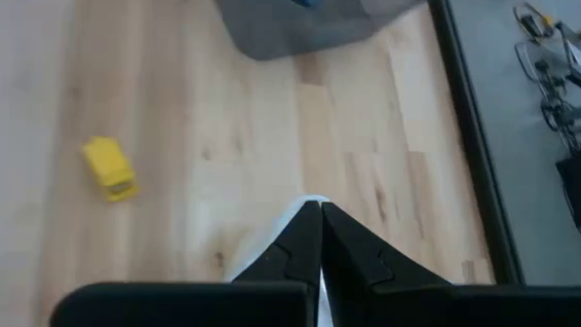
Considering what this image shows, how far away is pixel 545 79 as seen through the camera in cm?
262.6

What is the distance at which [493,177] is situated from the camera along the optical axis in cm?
37.9

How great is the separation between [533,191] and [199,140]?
2.48 meters

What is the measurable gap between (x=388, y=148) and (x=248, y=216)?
0.545 feet

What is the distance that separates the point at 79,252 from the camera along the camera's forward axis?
0.19 metres

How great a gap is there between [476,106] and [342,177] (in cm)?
22.2

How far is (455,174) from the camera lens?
1.233 feet

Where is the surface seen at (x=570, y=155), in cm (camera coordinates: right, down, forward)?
(207.4, -5.7, 246.8)

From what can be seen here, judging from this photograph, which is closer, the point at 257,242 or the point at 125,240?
the point at 125,240

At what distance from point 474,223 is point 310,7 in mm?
290

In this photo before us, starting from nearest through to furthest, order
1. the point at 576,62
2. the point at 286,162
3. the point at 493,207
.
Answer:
the point at 286,162 → the point at 493,207 → the point at 576,62

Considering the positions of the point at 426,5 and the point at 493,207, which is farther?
the point at 426,5

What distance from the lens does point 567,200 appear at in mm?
2267

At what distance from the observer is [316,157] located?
0.956 feet

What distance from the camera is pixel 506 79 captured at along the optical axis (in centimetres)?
239.8

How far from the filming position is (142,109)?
0.23 m

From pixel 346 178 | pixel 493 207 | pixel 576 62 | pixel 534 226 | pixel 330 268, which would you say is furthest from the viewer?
pixel 576 62

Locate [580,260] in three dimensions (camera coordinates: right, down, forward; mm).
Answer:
(1831, 612, 2116)

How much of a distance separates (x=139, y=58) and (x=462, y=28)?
2613mm

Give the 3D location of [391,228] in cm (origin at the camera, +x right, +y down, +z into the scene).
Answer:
(9.3, 6.0, 31.0)

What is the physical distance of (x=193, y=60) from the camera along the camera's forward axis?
0.26 metres

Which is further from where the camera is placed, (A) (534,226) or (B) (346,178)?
(A) (534,226)

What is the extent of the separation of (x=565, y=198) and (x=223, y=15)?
9.147 ft
